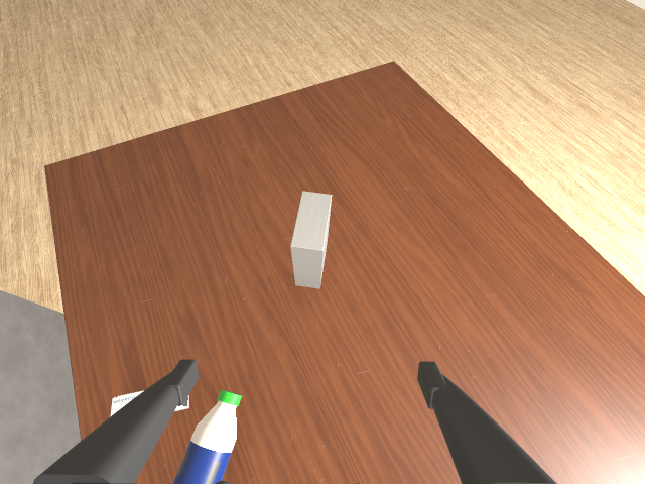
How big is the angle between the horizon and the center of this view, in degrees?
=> approximately 61°
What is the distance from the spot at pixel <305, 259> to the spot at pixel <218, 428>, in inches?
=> approximately 9.5 in
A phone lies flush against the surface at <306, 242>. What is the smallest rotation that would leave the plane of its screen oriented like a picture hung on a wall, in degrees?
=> approximately 89°
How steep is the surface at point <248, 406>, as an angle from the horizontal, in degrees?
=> approximately 0°
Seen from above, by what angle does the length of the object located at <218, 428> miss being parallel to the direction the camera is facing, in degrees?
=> approximately 12°
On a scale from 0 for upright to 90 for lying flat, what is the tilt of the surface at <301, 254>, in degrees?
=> approximately 0°
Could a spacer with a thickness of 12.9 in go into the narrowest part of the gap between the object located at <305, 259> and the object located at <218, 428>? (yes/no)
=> no
